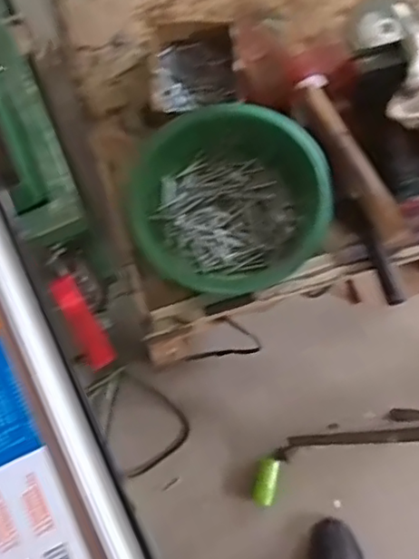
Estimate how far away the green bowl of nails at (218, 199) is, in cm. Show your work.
Opposite edges: (128, 199), (333, 199)
Actual size ~ 24.2 cm
Apparent size = 333 - 128 = 205 px
Focal length ~ 600 px
Distance = focal length * actual size / apparent size = 600 * 24.2 / 205 = 70.8 cm
